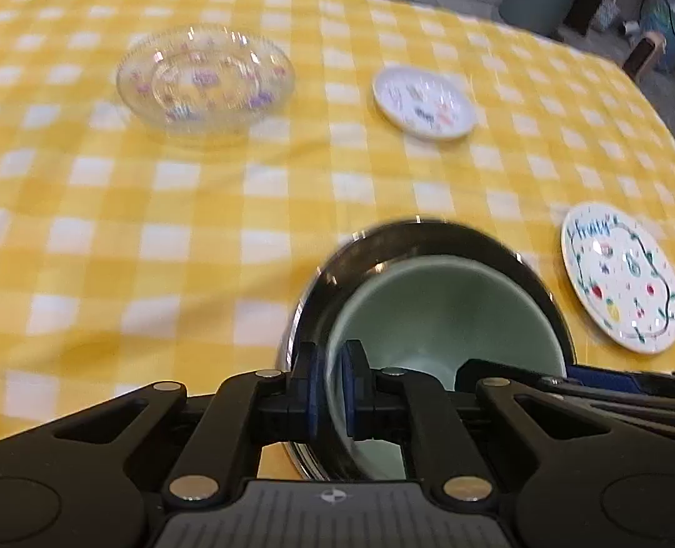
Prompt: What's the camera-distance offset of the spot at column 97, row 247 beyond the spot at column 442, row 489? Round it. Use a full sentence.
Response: The extra depth of the spot at column 97, row 247 over the spot at column 442, row 489 is 20 cm.

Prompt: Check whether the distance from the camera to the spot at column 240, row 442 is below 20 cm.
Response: yes

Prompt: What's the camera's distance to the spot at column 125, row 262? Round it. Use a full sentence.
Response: The distance from the camera to the spot at column 125, row 262 is 26 cm.

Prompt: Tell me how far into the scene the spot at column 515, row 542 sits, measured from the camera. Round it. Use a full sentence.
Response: The distance between the lens and the spot at column 515, row 542 is 5 cm.

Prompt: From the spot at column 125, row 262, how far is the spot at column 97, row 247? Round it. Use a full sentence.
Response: The real-world distance between the spot at column 125, row 262 and the spot at column 97, row 247 is approximately 2 cm.

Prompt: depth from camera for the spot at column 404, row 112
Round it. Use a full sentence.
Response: Relative to the camera, the spot at column 404, row 112 sits at a depth of 39 cm.

